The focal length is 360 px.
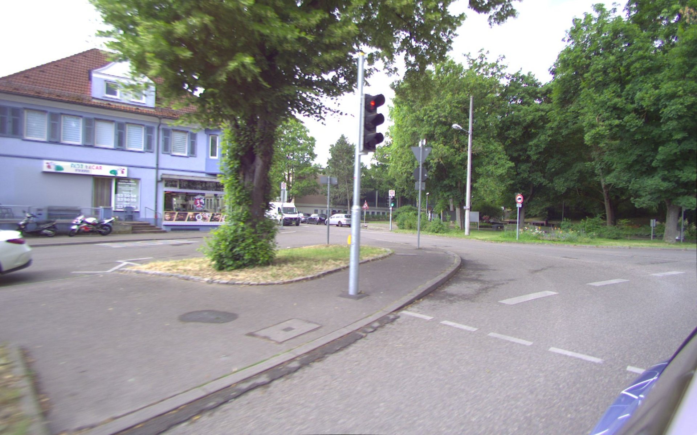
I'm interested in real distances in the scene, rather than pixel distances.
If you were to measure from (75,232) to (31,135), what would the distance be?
7145 millimetres

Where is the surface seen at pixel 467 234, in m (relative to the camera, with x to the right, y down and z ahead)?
(9.44, 1.57, 27.41)

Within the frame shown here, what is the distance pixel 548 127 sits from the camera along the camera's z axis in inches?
1163

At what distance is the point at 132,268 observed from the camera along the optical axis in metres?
8.98

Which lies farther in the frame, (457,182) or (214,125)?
(457,182)

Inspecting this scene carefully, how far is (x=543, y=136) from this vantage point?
29141 mm

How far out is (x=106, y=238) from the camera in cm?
1745

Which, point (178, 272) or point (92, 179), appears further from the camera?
point (92, 179)

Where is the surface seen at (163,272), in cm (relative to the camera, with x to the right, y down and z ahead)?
(-401, 127, 799)

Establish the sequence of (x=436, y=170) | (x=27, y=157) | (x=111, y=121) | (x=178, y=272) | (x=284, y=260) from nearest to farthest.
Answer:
(x=178, y=272)
(x=284, y=260)
(x=27, y=157)
(x=111, y=121)
(x=436, y=170)

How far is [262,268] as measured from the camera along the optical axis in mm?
8070

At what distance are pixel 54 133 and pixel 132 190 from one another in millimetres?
4849

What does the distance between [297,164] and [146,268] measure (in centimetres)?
5320

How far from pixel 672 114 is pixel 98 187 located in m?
32.5

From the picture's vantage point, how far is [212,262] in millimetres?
8351

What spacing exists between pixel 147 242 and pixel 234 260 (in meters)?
11.5

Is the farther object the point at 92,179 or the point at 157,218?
the point at 157,218

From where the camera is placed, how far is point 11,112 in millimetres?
19512

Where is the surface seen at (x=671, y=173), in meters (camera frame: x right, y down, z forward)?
(19.35, -2.24, 21.30)

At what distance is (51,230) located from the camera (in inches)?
667

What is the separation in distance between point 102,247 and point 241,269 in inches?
393

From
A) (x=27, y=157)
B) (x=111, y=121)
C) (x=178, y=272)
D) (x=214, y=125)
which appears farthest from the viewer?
(x=111, y=121)

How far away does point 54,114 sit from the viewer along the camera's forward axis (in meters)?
20.5
